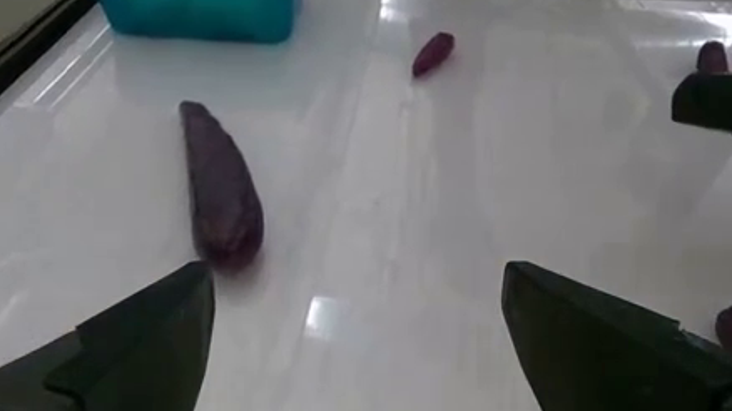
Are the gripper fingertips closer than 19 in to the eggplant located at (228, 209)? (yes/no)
yes
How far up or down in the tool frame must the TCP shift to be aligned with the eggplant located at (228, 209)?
down: 2.0 in
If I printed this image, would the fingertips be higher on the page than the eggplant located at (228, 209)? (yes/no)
no
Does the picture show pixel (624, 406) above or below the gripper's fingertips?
below
